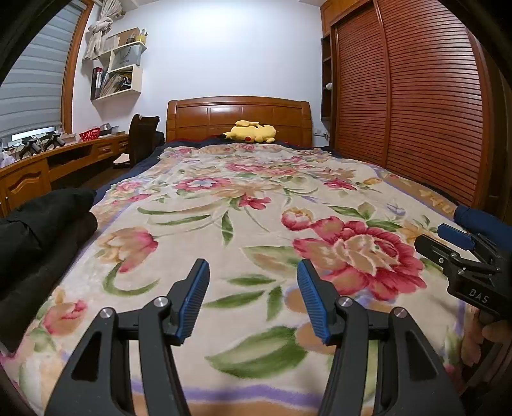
> Whats the length of the yellow plush toy
Answer in m. Just the number.
0.41
> Camera-to-yellow plush toy range? Answer in m. Just the number.
1.62
> Give the 3D distance separating the yellow plush toy @ x=253, y=132 and the wooden bed @ x=238, y=115. Answer in m. Just the number.
0.32
> At what distance from the camera does the wooden bed appear? Answer in m. Just the number.
1.76
